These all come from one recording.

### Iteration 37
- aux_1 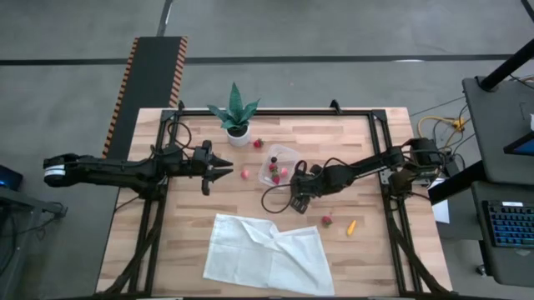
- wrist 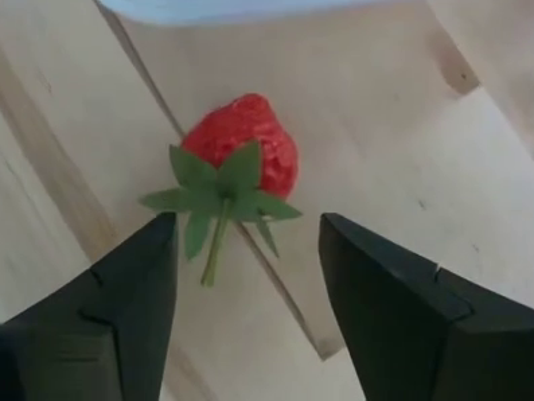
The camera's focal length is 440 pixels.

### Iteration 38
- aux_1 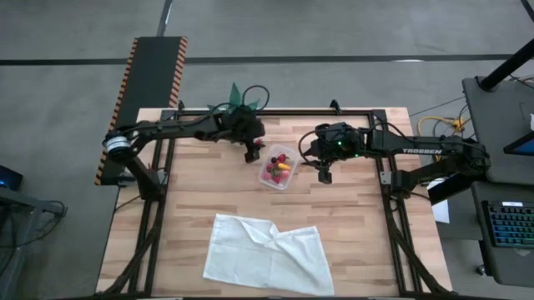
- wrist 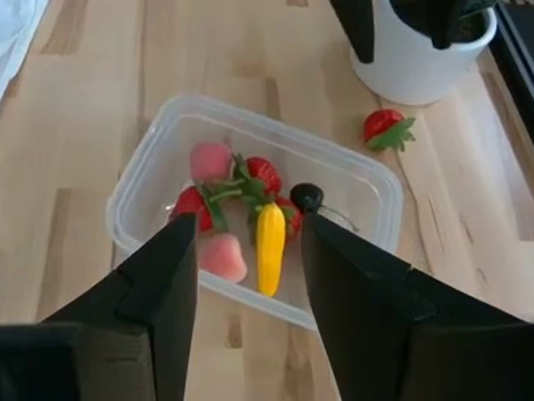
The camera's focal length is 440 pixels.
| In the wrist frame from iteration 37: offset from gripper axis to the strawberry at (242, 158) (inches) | 0.2 to the left and 0.6 up |
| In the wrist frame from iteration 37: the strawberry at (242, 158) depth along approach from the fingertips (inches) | 0.4 |
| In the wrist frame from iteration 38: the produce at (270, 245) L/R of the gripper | right |
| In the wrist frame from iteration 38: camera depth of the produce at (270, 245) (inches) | 11.1 |
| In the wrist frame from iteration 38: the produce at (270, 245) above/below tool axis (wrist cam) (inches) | 3.8 down |
